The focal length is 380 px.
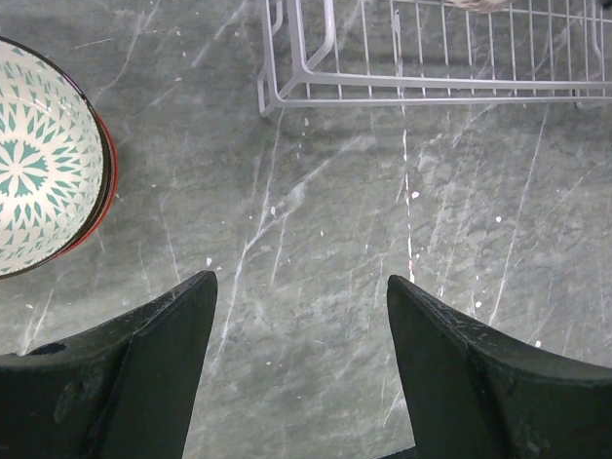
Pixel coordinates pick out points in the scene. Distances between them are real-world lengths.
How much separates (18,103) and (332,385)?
1.021ft

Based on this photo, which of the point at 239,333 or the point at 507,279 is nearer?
the point at 239,333

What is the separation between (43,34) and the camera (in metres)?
0.261

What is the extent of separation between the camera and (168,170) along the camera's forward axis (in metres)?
0.293

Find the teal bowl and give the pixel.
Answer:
[37, 156]

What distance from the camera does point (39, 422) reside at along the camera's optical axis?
0.055 m

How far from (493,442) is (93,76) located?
315mm

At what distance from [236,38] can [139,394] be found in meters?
0.295

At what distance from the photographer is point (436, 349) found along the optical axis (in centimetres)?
9.9

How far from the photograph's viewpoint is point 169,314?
0.103 metres

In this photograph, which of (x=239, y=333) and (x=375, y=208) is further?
(x=375, y=208)

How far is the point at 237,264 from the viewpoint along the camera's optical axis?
31.5cm

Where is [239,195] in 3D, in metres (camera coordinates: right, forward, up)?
(-0.055, 0.313, 0.028)

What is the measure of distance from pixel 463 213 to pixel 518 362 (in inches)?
13.80

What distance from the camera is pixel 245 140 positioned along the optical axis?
1.028 feet

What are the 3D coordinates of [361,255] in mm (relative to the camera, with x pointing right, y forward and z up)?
(51, 355, -24)

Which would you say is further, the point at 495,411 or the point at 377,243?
the point at 377,243

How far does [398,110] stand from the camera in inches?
14.38
